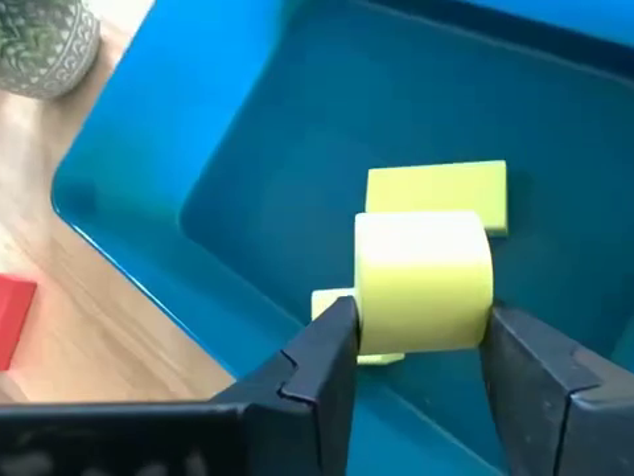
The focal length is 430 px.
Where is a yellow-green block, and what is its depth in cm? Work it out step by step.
Pixel: (445, 187)
Endpoints: (366, 200), (506, 196)
Span in the image = sqrt((506 - 366)**2 + (200 - 196)**2) = 140 px
Real span ~ 6.0 cm
Distance from the camera = focal length * real span / span in the image = 430 * 6.0 / 140 = 18.4 cm
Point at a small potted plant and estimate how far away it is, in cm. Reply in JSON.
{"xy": [20, 41], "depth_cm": 24.8}
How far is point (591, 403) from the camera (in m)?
0.057
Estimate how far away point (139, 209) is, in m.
0.234
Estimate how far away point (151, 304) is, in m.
0.249
